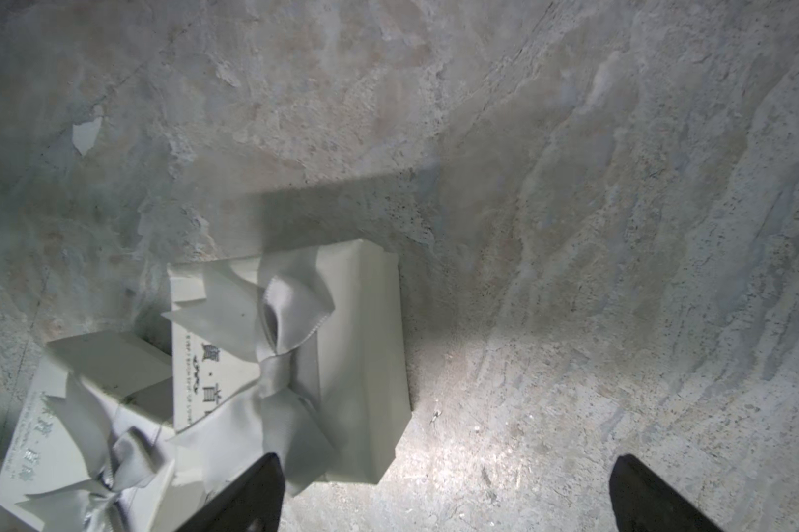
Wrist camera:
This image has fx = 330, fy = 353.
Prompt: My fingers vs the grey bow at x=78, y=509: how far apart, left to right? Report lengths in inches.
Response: Maybe 5.9 in to the left.

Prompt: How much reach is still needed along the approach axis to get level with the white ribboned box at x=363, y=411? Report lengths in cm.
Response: 1.9 cm or so.

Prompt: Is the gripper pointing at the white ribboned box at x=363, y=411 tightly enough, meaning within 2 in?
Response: yep

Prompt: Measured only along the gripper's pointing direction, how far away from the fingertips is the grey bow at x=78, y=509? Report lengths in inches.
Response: That'd be 0.8 in.

